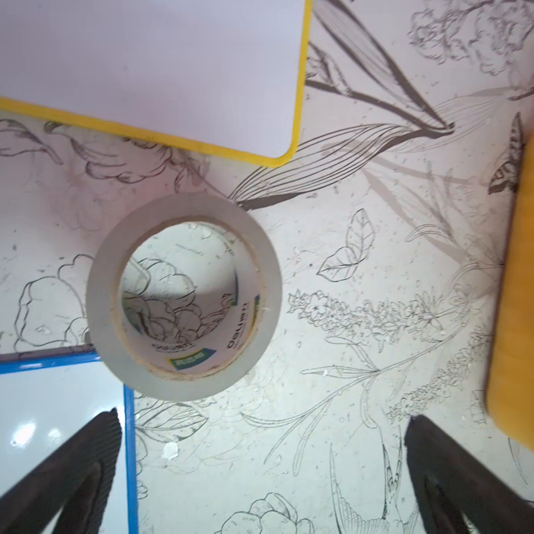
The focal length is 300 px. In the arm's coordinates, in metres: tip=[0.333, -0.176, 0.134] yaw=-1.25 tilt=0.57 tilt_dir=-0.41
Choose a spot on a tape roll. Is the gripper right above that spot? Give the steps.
Tape roll: at (188, 370)
Where the gripper would land: (194, 329)
Error right in the image ≈ -0.011 m
Error up in the image ≈ -0.010 m
Image right, in the arm's axes = (cos(yaw), sin(yaw)) = (cos(-1.25), sin(-1.25)) = (0.315, -0.949)
Image up, in the arm's axes = (-sin(yaw), cos(yaw)) = (0.949, 0.315)
Move = error right × image right + error up × image up = -0.011 × (0.315, -0.949) + (-0.010) × (0.949, 0.315) = (-0.013, 0.007) m
New position = tip + move = (0.333, -0.176) + (-0.013, 0.007) = (0.320, -0.169) m
Length of the move = √((-0.013)² + 0.007²) = 0.015 m
Lined up (within 0.02 m)? 0.015 < 0.02, so yes
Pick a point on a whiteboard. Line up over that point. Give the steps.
Whiteboard: at (188, 69)
Where the gripper would land: (194, 329)
Error right in the image ≈ -0.003 m
Error up in the image ≈ 0.160 m
Image right, in the arm's axes = (cos(yaw), sin(yaw)) = (cos(-1.25), sin(-1.25)) = (0.315, -0.949)
Image up, in the arm's axes = (-sin(yaw), cos(yaw)) = (0.949, 0.315)
Move = error right × image right + error up × image up = -0.003 × (0.315, -0.949) + 0.160 × (0.949, 0.315) = (0.151, 0.053) m
New position = tip + move = (0.333, -0.176) + (0.151, 0.053) = (0.484, -0.123) m
Length of the move = √(0.151² + 0.053²) = 0.160 m
Lined up already (within 0.02 m)? 0.160 ≥ 0.02, so no
